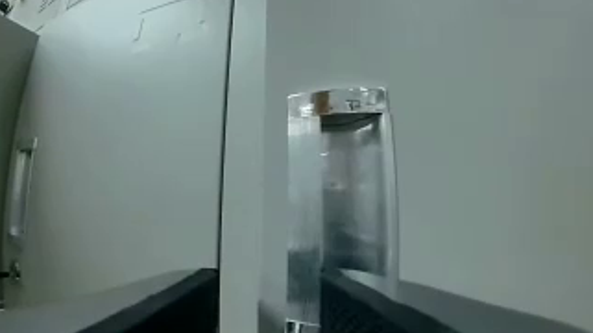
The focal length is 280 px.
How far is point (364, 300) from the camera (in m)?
0.07
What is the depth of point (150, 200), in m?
0.16
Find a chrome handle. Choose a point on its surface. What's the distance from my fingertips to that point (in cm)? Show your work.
Where the fingertips would meet: pixel (249, 264), depth ≈ 10.7 cm
Chrome handle: pixel (342, 221), depth ≈ 10.9 cm
Ahead = object depth − fingertip depth = 10.9 − 10.7 = 0.2 cm
Right of the fingertips ≈ 3.8 cm
Down from the fingertips ≈ -1.7 cm
Distance = √(ahead² + right² + down²) = √(0.2² + 3.8² + (-1.7)²) = 4.2 cm
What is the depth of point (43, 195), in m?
0.21
